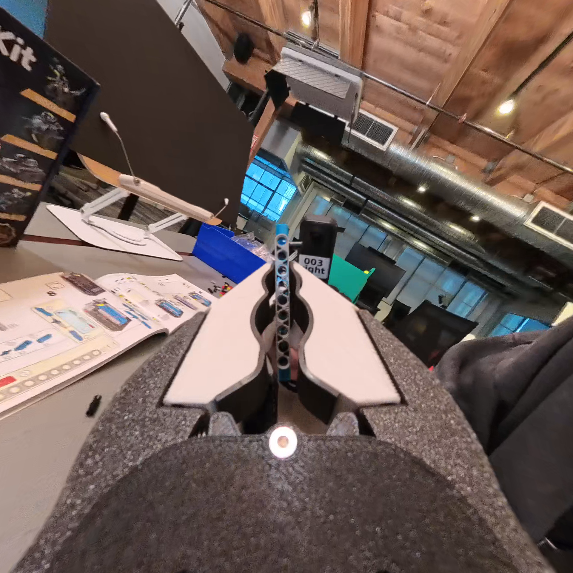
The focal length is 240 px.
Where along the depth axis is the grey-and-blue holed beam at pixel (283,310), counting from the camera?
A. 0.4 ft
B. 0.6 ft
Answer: A
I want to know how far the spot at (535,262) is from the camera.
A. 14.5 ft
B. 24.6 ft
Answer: A
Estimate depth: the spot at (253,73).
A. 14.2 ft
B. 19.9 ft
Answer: A
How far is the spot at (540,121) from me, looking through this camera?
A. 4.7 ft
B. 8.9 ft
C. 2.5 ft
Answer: B
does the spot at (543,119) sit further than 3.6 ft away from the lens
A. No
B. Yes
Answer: B
